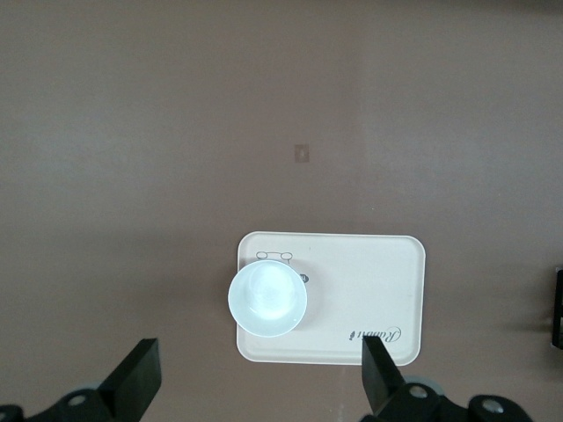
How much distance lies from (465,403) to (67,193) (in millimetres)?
761

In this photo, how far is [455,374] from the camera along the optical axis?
1.881 feet

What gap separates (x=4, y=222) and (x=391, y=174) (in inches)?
25.73

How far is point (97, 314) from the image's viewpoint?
1.899 feet

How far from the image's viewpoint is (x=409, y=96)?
1.793 ft

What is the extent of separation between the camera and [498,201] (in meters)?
0.55

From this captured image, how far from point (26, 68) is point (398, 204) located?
650 mm

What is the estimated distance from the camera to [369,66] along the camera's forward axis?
0.55 m

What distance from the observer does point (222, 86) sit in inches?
21.70

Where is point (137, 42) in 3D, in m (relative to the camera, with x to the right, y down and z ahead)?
(-0.238, -0.280, 0.549)

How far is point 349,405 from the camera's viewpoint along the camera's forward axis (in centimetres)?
57.9

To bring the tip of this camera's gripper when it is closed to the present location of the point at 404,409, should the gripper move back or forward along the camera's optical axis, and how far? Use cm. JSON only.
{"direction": "back", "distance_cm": 6.8}

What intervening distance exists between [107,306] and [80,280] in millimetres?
63

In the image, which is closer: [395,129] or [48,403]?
[395,129]

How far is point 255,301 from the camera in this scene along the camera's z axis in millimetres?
553

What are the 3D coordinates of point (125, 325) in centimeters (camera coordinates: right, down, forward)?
(-27.1, 19.0, 57.9)

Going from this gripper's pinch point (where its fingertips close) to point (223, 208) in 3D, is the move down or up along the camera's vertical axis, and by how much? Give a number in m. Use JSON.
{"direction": "up", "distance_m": 0.072}

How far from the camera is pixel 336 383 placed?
1.895ft

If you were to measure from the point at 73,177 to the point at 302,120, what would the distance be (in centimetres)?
39.2

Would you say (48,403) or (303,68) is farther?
(48,403)

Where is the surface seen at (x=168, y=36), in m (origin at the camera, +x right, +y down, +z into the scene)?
(-0.187, -0.289, 0.548)

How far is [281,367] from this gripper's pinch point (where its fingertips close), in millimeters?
459

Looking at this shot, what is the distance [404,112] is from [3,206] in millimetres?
684

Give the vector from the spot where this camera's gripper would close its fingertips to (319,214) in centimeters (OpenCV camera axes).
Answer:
(6.9, -6.2, 39.7)

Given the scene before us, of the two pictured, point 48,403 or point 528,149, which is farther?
point 48,403
